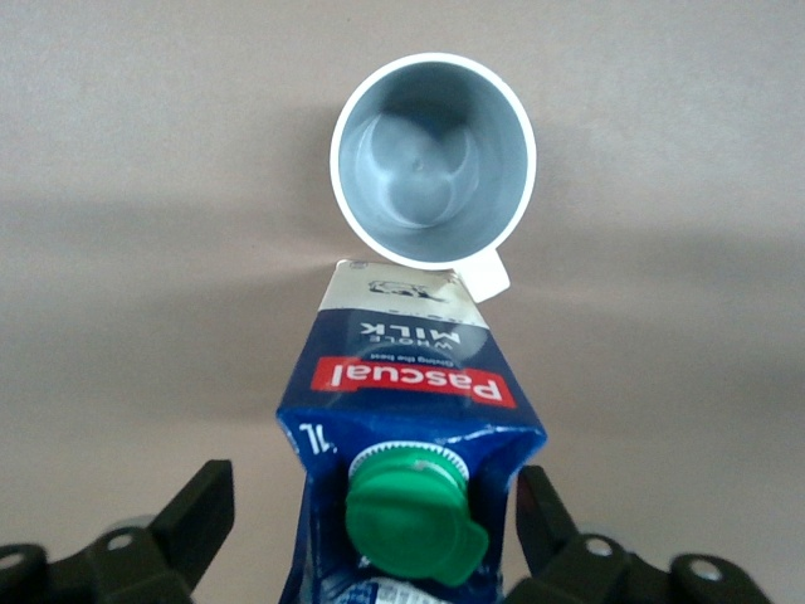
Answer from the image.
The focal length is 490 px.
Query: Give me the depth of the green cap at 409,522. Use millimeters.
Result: Around 116 mm.
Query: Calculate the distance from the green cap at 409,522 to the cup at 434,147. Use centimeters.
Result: Around 21.3 cm.
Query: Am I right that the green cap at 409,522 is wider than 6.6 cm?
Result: Nope.
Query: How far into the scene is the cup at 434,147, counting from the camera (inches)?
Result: Around 10.8 in.
